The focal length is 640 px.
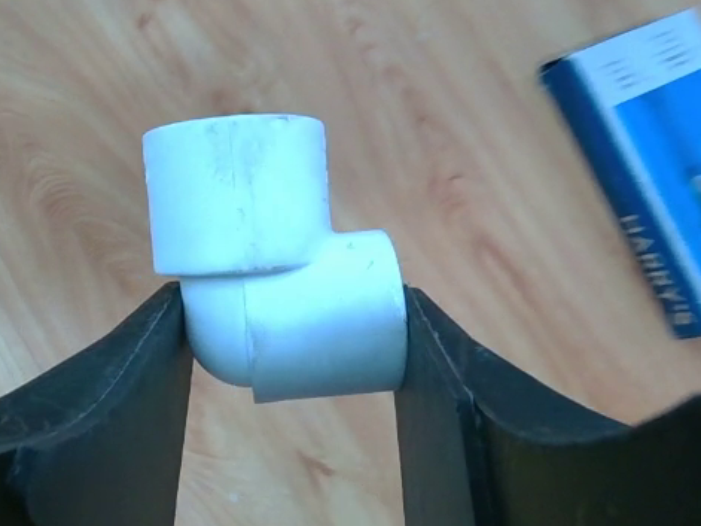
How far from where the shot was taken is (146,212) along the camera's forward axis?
1.071 feet

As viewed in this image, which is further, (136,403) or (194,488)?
(194,488)

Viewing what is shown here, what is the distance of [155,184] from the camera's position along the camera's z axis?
0.123 m

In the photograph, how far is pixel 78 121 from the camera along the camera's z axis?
12.66 inches

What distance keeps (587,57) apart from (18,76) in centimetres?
33.5

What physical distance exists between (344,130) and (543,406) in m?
0.309

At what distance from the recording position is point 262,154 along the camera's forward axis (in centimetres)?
11.9

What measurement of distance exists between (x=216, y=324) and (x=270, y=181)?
3.0 centimetres

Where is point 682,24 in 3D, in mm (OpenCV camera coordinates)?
(220, -159, 436)

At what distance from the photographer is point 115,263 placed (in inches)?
12.47

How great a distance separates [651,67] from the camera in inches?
16.61

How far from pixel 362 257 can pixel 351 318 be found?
12 mm

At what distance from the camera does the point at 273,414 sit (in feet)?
1.088

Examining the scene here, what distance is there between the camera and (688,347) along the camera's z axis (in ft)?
1.410

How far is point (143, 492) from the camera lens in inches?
3.98

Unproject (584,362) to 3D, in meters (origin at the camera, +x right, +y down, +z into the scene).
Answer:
(0.139, 0.059, 0.401)

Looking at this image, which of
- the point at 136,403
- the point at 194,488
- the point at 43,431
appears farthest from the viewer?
the point at 194,488

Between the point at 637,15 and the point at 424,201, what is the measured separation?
235 millimetres

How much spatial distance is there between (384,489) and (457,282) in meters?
0.122

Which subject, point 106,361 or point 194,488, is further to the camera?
point 194,488

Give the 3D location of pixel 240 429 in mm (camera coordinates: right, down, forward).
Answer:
(-56, 84, 324)

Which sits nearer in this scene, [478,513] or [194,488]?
[478,513]

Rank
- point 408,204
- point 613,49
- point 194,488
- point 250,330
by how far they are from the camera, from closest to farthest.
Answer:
point 250,330 → point 194,488 → point 408,204 → point 613,49
